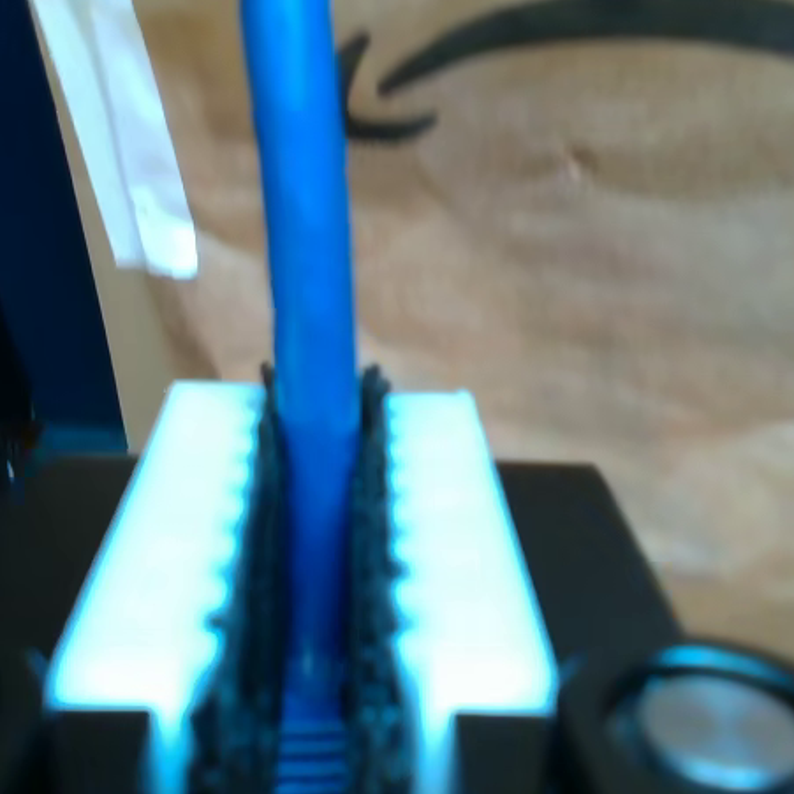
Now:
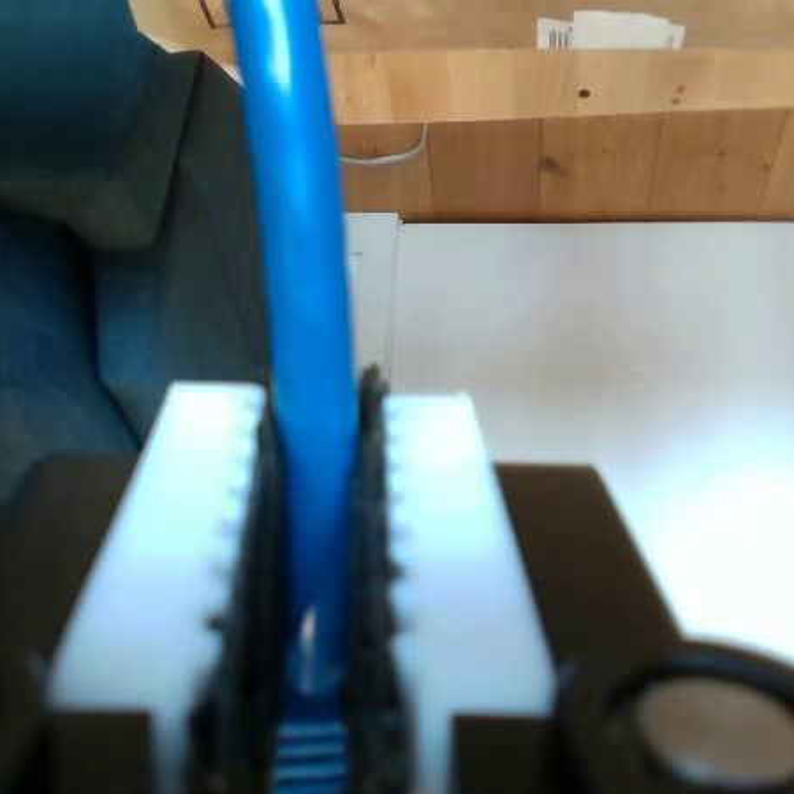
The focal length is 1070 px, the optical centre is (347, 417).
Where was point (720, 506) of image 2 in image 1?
out of view
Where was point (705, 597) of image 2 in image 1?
out of view
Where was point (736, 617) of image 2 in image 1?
out of view
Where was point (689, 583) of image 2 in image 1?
out of view
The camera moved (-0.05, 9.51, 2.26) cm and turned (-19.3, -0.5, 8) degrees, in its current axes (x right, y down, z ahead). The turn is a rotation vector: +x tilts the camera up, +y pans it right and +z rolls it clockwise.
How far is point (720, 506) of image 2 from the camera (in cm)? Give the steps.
Match in image 1: out of view, so can't triangulate
Estimated depth ≈ 178.3 cm
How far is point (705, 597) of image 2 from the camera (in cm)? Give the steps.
Match in image 1: out of view, so can't triangulate
Estimated depth ≈ 171.2 cm
